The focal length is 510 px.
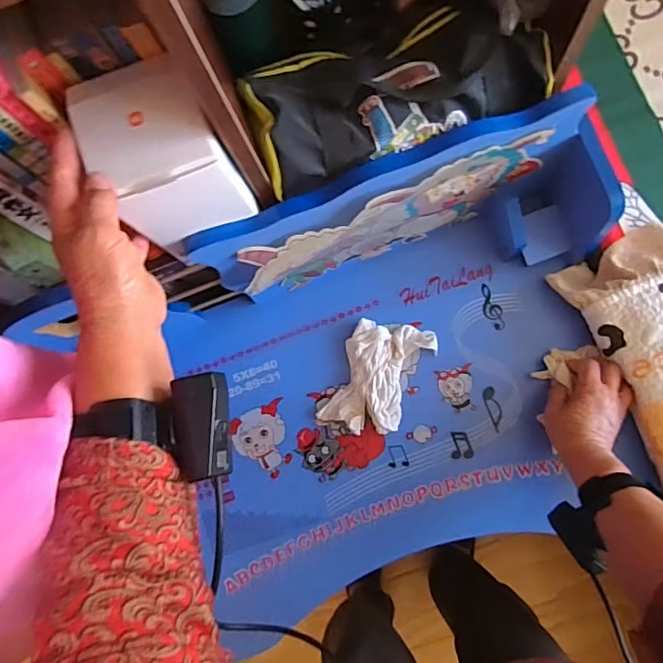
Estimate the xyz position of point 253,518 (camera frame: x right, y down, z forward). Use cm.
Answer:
(-10.0, 24.2, 65.6)

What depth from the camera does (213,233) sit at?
495 millimetres

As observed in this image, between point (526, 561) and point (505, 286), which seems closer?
point (505, 286)

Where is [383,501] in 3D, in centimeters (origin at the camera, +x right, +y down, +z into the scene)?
(6.6, 21.6, 64.1)

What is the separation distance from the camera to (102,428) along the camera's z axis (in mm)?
324

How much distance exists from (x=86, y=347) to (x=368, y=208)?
0.283 m

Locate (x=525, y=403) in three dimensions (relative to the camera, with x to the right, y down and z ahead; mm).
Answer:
(246, 92, 640)

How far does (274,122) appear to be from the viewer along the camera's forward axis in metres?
0.456

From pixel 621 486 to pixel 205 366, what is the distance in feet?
1.657

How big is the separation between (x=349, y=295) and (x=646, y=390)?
1.219 feet

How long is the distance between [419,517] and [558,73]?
56.6 cm

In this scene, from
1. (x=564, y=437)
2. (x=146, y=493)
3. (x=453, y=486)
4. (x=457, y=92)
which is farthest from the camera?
(x=453, y=486)

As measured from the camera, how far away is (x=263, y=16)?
48.0 centimetres

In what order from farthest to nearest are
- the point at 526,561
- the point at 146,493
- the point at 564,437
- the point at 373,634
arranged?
the point at 526,561 > the point at 373,634 > the point at 564,437 > the point at 146,493

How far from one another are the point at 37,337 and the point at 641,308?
2.123 feet

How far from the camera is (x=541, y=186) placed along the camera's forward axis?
61.7 centimetres

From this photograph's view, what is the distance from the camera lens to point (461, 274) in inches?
26.59

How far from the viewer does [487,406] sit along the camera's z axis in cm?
64.5

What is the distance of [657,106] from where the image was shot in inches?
24.91

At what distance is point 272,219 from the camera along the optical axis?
1.640 ft

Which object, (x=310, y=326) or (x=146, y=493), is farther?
(x=310, y=326)

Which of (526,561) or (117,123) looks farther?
(526,561)

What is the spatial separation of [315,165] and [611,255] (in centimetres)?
38.5
